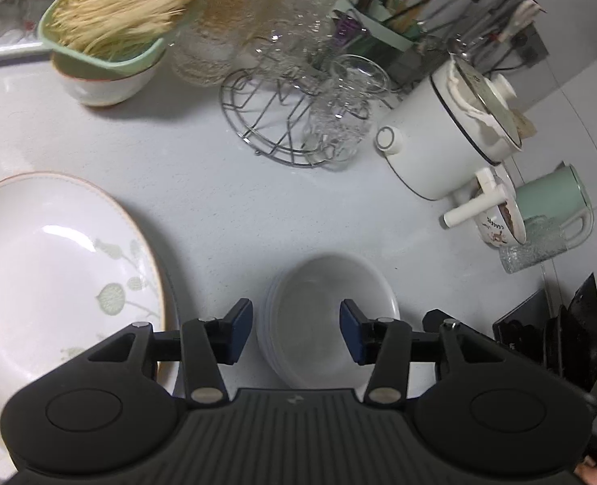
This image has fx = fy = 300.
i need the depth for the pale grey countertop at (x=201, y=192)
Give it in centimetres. 26.9 centimetres
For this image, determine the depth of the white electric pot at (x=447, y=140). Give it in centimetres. 35.0 centimetres
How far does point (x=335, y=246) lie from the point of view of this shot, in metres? 0.326 metres
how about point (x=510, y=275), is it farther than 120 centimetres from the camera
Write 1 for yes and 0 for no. 0
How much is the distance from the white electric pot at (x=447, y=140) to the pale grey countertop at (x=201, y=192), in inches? 12.3 inches
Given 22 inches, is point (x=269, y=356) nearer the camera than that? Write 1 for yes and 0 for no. 1
